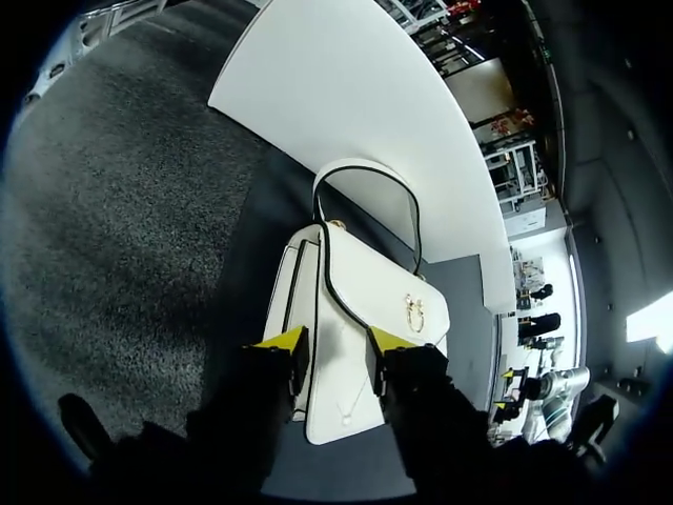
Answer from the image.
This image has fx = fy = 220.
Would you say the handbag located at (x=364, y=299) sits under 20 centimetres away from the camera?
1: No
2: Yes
2
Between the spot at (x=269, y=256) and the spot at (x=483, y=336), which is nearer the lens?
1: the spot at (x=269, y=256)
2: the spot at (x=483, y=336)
1
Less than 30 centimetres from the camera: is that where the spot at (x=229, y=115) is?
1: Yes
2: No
1
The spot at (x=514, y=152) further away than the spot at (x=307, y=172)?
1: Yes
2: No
1
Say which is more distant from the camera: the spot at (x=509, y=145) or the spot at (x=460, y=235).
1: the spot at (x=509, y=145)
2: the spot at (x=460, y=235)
1
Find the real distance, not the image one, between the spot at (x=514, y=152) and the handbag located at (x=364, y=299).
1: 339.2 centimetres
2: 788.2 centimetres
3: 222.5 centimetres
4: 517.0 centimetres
1
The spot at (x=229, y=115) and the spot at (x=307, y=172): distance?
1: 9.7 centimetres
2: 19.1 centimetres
1
